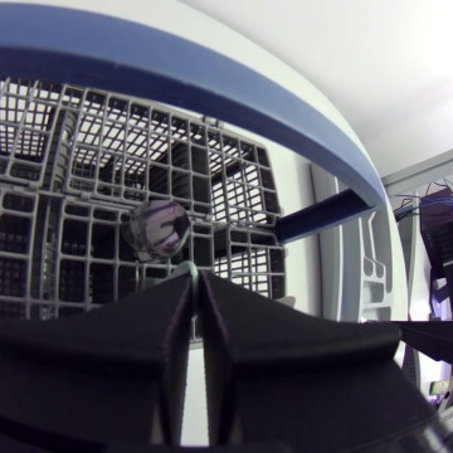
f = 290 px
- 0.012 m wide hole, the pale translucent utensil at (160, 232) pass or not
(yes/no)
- no
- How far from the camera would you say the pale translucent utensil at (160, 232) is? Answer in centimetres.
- 12 cm
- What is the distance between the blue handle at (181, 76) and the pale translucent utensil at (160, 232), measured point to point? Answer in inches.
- 3 in
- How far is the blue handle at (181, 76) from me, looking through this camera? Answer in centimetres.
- 5 cm
